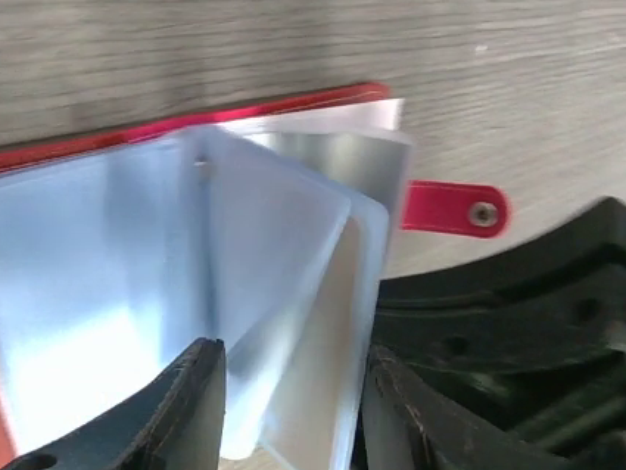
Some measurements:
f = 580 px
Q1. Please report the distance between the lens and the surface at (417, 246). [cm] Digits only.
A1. 26.6

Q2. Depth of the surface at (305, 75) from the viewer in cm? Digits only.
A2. 18.8

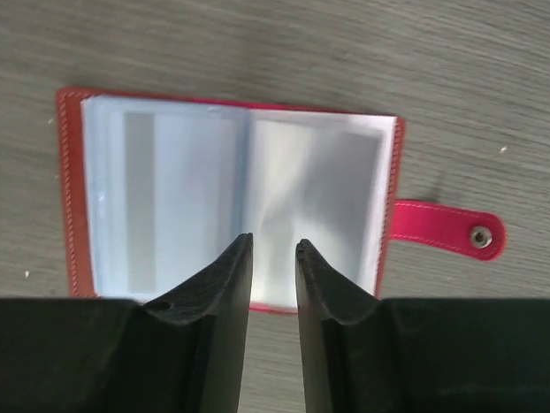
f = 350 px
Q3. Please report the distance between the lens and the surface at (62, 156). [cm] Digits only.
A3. 15.9

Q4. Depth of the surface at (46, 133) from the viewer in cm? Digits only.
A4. 15.9

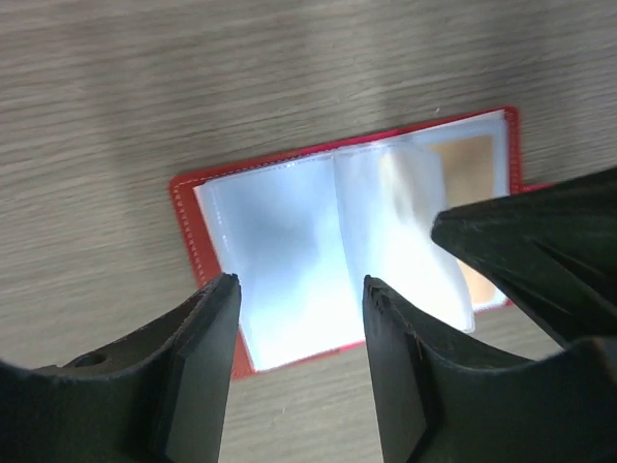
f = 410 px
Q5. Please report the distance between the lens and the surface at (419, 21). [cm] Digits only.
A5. 16.7

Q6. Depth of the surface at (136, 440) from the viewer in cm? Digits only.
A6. 6.1

